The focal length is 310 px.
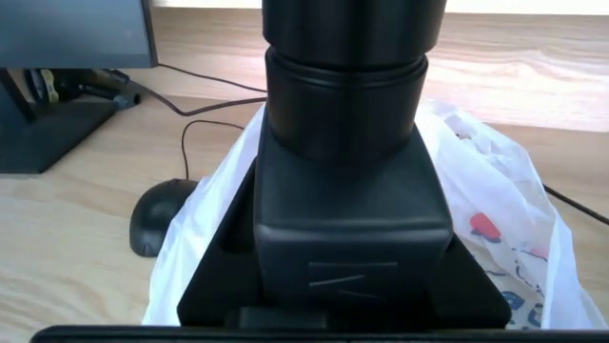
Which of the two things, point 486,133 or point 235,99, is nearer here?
point 486,133

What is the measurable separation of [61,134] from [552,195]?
624 mm

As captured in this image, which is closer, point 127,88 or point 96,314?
point 96,314

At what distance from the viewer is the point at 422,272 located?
63 mm

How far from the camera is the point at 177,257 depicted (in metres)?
0.19

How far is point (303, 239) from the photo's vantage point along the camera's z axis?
5.7cm

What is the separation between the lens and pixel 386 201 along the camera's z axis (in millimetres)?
60

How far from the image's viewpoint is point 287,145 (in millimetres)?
70

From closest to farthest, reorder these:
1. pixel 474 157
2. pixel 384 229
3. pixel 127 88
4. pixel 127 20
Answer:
1. pixel 384 229
2. pixel 474 157
3. pixel 127 20
4. pixel 127 88

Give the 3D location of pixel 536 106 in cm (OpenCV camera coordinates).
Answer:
(33.5, -9.5, 44.3)

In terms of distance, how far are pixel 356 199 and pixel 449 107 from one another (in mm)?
303

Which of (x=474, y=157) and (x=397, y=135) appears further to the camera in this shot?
(x=474, y=157)

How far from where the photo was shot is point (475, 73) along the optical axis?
1.438ft

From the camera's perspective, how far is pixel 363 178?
64mm

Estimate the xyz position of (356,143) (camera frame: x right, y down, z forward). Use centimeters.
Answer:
(1.1, -0.6, 6.4)

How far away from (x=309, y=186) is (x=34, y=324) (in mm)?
280

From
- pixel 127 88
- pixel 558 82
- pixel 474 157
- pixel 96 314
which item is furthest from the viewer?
pixel 127 88

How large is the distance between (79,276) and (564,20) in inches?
23.31

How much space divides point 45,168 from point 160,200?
0.693 ft

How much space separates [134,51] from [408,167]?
0.40 m

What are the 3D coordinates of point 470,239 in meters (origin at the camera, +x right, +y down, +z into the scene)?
(0.151, 0.061, 0.281)

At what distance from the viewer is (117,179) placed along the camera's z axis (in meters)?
0.37

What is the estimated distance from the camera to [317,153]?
67mm
